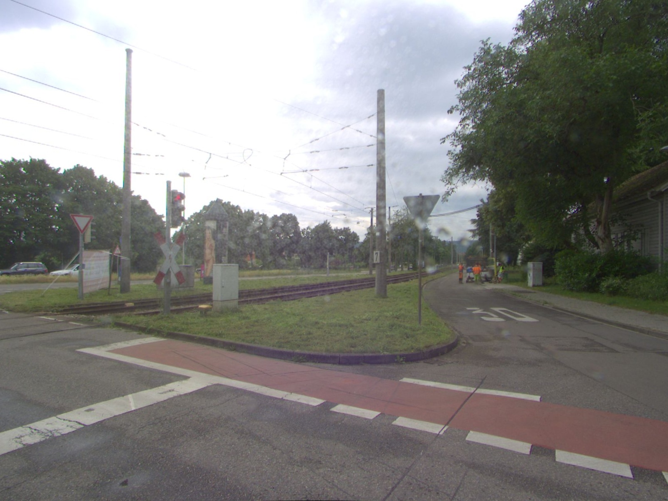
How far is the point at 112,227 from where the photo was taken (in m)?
53.3

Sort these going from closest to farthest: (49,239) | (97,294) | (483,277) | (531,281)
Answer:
(97,294)
(531,281)
(483,277)
(49,239)

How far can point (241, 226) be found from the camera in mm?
75588

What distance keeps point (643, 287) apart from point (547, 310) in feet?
15.1

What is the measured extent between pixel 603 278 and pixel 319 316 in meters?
15.6

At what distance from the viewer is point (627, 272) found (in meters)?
19.3

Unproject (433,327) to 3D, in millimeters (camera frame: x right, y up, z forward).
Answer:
(2174, -1621, 9064)

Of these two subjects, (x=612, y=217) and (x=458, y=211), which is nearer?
(x=612, y=217)

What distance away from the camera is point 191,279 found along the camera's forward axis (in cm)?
2145

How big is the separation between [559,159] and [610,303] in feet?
23.3

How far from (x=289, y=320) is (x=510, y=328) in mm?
5710

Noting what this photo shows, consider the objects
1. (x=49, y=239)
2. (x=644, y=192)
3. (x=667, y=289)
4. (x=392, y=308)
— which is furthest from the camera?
(x=49, y=239)

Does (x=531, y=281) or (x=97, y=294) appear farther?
(x=531, y=281)

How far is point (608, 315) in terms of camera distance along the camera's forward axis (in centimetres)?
1295

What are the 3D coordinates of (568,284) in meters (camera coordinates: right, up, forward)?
(12.12, -1.70, 21.94)

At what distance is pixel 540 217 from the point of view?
23.6 metres

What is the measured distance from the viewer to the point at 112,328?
916 centimetres

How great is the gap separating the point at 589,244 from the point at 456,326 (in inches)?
570

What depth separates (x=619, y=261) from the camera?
19806mm

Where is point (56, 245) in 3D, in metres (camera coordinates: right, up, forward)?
(-33.56, 0.60, 47.86)

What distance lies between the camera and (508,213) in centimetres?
4266

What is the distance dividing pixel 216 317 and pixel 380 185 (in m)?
10.1

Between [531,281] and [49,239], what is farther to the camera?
[49,239]
